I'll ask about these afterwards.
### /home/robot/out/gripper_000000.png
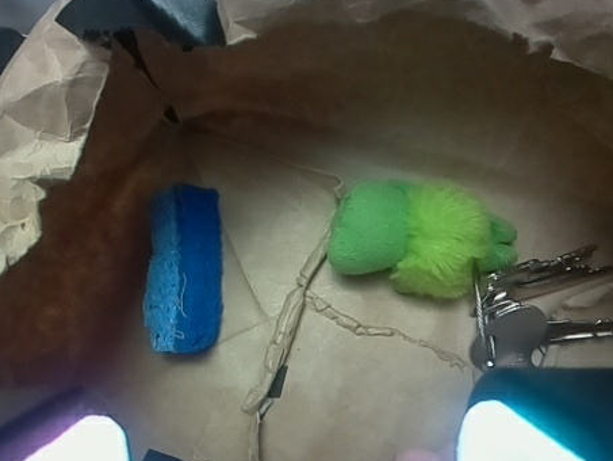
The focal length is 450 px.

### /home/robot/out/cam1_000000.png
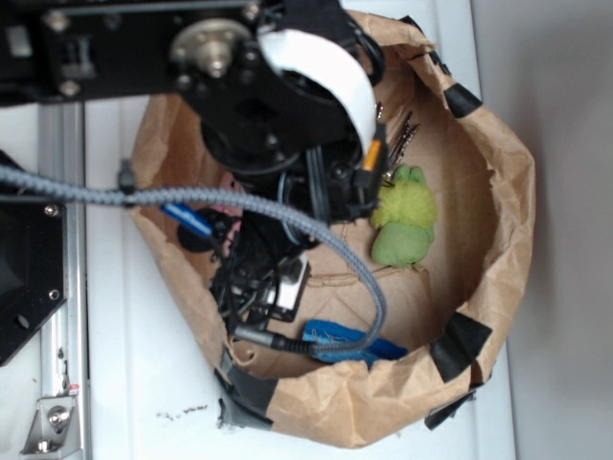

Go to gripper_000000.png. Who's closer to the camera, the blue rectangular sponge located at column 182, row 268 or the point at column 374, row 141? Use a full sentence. For the blue rectangular sponge located at column 182, row 268 versus the point at column 374, row 141, closer to the camera is the blue rectangular sponge located at column 182, row 268.
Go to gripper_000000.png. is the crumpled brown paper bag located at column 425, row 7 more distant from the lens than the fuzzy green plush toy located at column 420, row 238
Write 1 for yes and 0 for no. 0
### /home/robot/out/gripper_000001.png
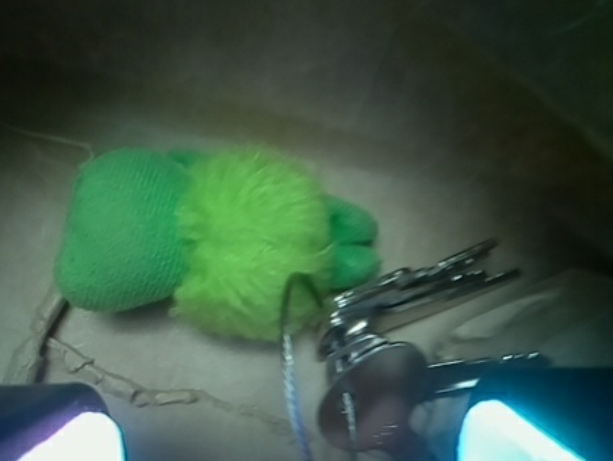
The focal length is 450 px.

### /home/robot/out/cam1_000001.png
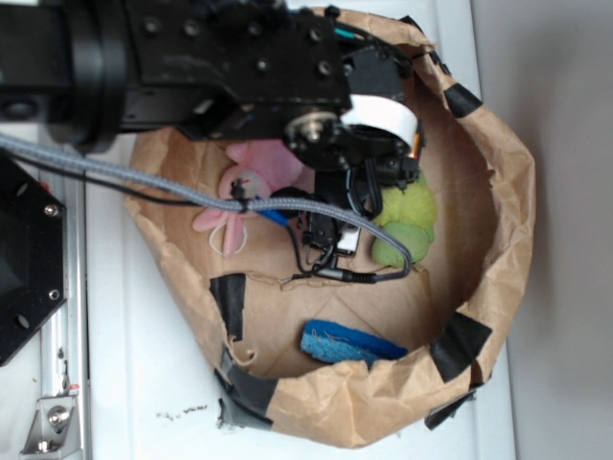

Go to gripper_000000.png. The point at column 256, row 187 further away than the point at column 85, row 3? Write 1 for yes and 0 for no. 1
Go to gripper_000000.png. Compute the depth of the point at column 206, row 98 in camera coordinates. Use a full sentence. From the lens, the point at column 206, row 98 is about 19.0 centimetres away.
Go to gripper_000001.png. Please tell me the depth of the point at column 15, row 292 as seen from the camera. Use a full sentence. The scene depth at the point at column 15, row 292 is 10.8 centimetres.
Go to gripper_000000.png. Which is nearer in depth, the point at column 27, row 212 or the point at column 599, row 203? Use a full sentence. From the camera's viewpoint, the closer of the point at column 27, row 212 and the point at column 599, row 203 is the point at column 27, row 212.
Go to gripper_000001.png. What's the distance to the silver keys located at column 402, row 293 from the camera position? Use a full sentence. The image puts the silver keys located at column 402, row 293 at a depth of 11.4 centimetres.
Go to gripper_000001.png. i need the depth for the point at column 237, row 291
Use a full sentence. The distance from the camera to the point at column 237, row 291 comes out to 8.9 centimetres.
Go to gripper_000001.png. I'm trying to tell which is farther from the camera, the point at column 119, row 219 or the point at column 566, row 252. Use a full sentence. Between the point at column 119, row 219 and the point at column 566, row 252, the object deeper in the scene is the point at column 566, row 252.
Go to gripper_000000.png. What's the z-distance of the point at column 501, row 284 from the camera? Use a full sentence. The image puts the point at column 501, row 284 at a depth of 17.8 centimetres.
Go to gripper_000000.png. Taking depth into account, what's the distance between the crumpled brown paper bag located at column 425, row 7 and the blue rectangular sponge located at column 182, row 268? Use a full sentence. A straight line from the crumpled brown paper bag located at column 425, row 7 to the blue rectangular sponge located at column 182, row 268 would be 11.9 centimetres long.
